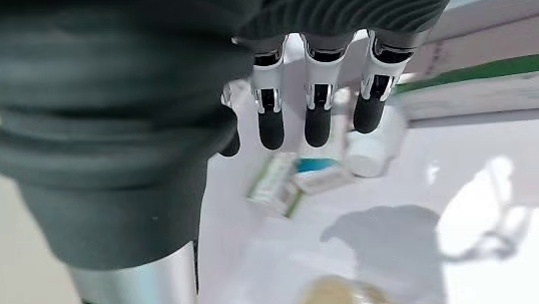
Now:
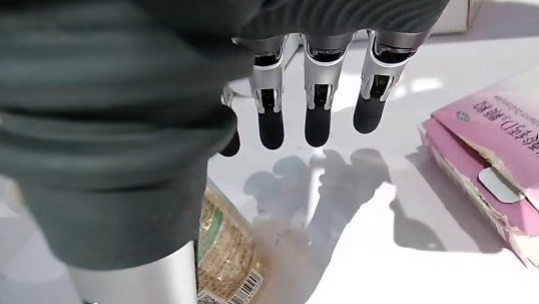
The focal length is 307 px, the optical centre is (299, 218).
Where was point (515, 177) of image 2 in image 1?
out of view
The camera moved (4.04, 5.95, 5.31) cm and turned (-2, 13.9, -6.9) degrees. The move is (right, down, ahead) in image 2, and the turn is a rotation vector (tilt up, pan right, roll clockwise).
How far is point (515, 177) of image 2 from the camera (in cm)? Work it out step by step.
In image 1: out of view, so can't triangulate
Estimated depth ≈ 11.0 cm
